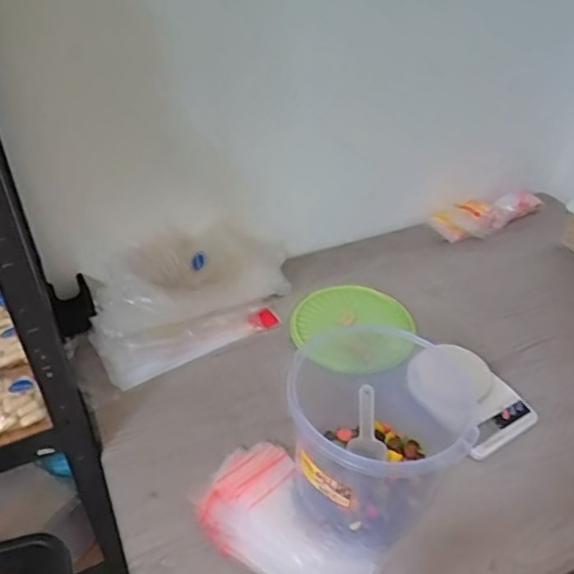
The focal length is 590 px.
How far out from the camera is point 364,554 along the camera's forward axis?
705mm

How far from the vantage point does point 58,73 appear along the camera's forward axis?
0.87 metres

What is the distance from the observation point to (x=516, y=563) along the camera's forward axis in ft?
2.33

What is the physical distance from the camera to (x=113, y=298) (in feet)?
3.00

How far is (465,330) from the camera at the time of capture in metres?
1.05

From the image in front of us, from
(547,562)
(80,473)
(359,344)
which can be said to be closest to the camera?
(547,562)

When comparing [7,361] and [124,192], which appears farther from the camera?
[124,192]

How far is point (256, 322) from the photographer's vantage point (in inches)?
39.56

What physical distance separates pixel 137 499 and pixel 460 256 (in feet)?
2.65

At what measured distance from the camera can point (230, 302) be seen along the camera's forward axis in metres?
1.00

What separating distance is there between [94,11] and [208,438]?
24.23 inches

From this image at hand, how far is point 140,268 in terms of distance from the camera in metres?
0.94

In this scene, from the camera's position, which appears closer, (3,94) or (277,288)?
(3,94)

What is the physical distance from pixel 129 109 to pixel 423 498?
67.9cm

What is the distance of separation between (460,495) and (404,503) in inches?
3.33

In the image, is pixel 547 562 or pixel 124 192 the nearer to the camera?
pixel 547 562

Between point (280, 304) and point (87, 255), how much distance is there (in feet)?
1.10

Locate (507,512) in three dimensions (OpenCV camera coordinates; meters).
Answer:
(0.286, 0.292, 0.760)

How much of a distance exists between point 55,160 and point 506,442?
2.608ft

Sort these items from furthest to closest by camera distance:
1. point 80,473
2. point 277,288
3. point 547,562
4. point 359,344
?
1. point 277,288
2. point 359,344
3. point 80,473
4. point 547,562

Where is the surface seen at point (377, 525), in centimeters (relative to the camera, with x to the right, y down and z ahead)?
(11.0, 28.9, 71.1)

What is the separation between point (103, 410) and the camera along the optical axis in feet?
2.84

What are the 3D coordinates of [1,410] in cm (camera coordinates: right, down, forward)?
(-35.0, 15.2, 71.9)
